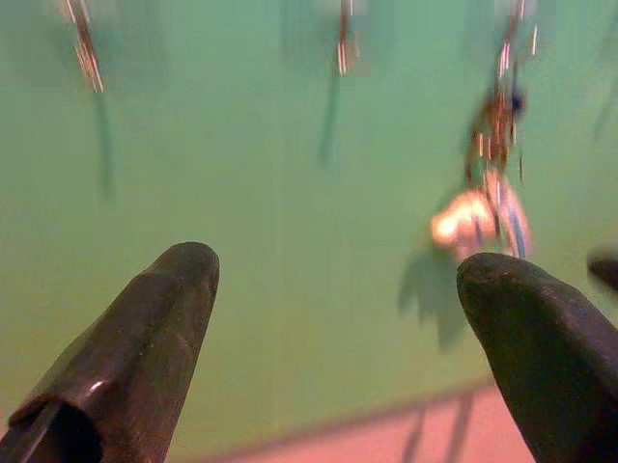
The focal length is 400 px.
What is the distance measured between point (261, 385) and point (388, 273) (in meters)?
0.131

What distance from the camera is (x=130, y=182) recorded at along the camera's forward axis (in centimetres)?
18.1

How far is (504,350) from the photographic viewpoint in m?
0.081

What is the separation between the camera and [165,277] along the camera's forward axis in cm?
7.6

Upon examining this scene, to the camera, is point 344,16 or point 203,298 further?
point 344,16

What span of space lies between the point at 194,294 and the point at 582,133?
27.4 cm

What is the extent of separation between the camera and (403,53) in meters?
0.187

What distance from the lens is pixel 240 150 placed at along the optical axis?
0.189 m

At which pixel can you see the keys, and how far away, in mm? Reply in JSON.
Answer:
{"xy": [483, 213], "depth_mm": 254}

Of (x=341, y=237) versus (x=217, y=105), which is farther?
(x=341, y=237)

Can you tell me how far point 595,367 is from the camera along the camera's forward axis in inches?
2.32

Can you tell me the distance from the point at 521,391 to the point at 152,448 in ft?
0.227

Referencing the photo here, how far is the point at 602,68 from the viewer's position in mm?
227

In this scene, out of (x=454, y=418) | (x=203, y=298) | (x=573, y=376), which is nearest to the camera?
(x=573, y=376)

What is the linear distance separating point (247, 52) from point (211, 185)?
0.213ft

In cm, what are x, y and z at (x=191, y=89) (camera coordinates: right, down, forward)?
(-5.2, -6.2, 16.7)

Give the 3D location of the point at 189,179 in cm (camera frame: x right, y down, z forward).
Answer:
(-6.0, -2.6, 18.9)

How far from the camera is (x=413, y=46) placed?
187 millimetres
